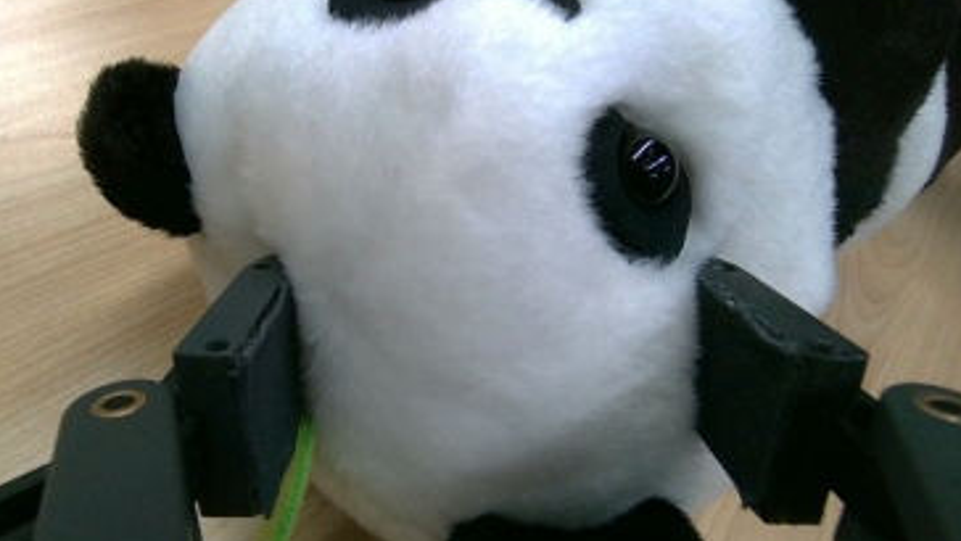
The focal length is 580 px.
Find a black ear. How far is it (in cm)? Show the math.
Location: (130, 146)
Edge pixels: (122, 63), (144, 222)
Span in pixels = √((144 - 122)² + (222 - 63)²) = 161 px
True span ≈ 2.6 cm
Depth = focal length × true span / span in pixels = 580 × 2.6 / 161 = 9.4 cm
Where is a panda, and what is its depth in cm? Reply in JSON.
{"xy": [495, 138], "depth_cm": 6.7}
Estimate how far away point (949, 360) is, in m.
0.223
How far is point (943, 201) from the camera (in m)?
0.296
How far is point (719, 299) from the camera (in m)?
0.073
